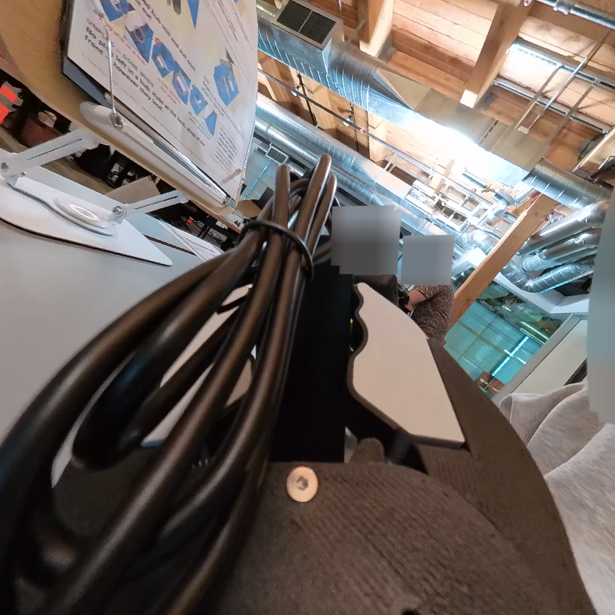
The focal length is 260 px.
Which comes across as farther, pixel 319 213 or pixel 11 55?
pixel 11 55

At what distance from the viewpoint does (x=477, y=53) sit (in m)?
2.51

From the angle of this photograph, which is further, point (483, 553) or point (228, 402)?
point (228, 402)

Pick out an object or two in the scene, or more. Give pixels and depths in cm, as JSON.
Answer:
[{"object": "white stand", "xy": [78, 213], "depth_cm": 34.8}, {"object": "printed sheet", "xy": [163, 61], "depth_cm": 27.9}, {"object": "hub", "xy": [315, 365], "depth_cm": 11.2}]

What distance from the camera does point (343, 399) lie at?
0.10 m

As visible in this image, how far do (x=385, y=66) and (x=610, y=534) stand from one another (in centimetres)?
338.3

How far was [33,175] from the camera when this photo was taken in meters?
0.39

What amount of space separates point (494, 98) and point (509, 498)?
3931 mm

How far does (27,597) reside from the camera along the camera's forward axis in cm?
4.0

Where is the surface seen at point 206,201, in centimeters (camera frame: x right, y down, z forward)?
(-15.9, -16.5, 40.8)

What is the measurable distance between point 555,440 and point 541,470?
0.04 meters

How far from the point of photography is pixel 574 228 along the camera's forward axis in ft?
7.25

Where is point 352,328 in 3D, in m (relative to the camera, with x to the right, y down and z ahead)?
(0.019, 0.009, 0.109)

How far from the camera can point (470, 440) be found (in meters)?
0.06

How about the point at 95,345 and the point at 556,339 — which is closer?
the point at 95,345

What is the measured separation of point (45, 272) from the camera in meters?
0.23

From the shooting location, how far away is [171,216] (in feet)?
7.95

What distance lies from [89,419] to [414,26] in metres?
4.06
